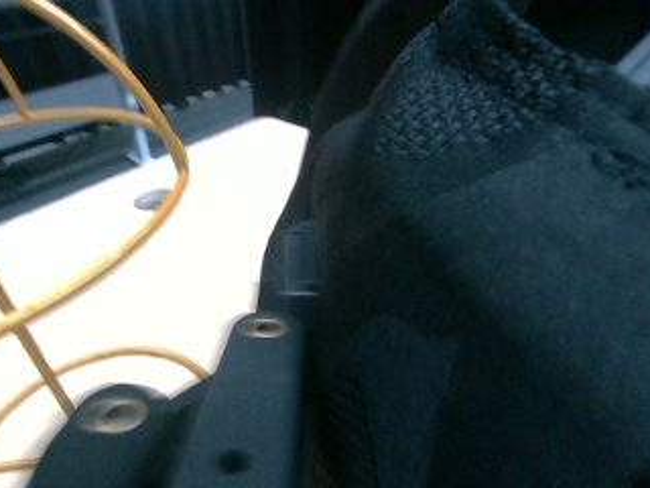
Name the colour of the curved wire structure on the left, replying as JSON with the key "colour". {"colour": "orange"}
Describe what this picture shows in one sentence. A dark, soft fabric item with a textured patch fills the right side, next to dark gripper parts and a curved orange wire structure over a pale table.
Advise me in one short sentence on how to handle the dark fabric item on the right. Pinch a fold of the fabric gently and lift it slowly, keeping it clear of the nearby wires.
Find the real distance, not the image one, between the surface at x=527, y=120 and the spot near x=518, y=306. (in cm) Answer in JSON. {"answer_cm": 2.8}
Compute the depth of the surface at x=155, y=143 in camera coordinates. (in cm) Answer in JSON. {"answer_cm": 209.5}
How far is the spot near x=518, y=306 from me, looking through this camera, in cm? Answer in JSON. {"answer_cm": 5.9}
